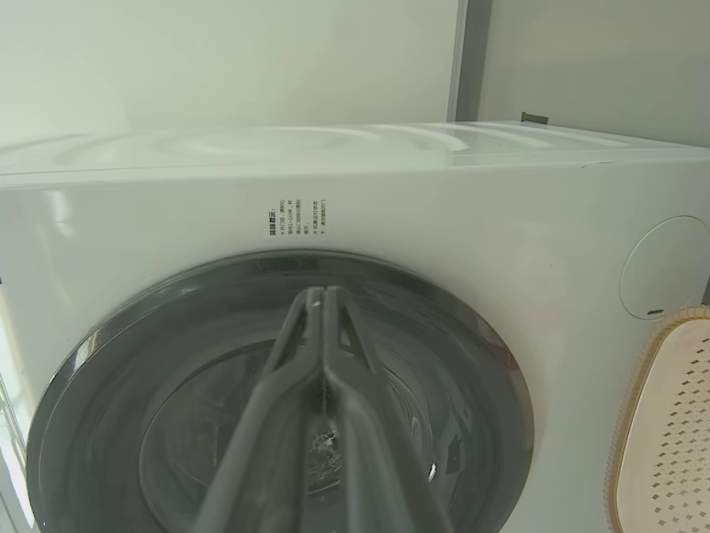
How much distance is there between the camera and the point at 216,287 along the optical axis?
1.227ft

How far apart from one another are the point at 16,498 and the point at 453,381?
498mm

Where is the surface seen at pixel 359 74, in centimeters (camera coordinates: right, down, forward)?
(1.0, -39.0, 95.5)

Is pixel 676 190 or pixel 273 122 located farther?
pixel 273 122

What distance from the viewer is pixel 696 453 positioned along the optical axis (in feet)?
1.458

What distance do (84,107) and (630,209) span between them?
93.7 cm

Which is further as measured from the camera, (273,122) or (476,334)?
(273,122)

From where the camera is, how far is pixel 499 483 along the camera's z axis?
0.481m

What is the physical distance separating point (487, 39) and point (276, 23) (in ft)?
1.445

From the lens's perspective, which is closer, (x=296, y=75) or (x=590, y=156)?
(x=590, y=156)

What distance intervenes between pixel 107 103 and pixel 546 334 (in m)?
0.887

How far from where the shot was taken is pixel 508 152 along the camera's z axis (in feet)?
1.551

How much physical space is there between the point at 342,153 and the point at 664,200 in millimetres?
311

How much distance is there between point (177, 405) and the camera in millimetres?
436

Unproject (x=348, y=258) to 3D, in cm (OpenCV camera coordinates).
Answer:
(-0.5, -0.6, 39.2)

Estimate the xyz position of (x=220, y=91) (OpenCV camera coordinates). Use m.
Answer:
(-0.265, -0.346, 0.919)

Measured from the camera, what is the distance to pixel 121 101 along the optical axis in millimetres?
895

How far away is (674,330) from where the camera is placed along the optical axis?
381 millimetres

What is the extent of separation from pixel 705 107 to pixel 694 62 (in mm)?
55

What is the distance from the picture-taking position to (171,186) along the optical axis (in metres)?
0.364

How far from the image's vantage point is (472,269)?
0.428 m
